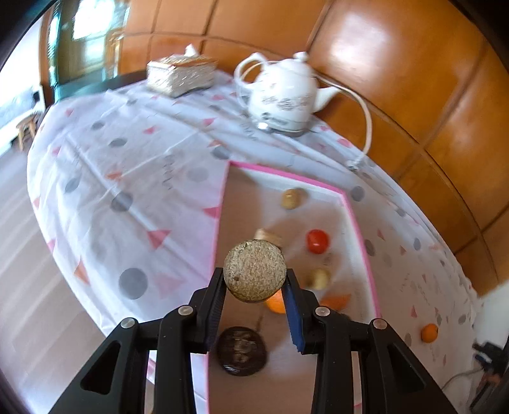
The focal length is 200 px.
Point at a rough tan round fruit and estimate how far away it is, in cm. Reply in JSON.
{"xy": [254, 271], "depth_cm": 9.8}
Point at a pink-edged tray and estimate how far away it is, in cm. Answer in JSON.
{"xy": [339, 233], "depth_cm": 27.1}
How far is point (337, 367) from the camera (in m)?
0.043
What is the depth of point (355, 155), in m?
0.447
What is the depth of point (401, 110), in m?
0.322
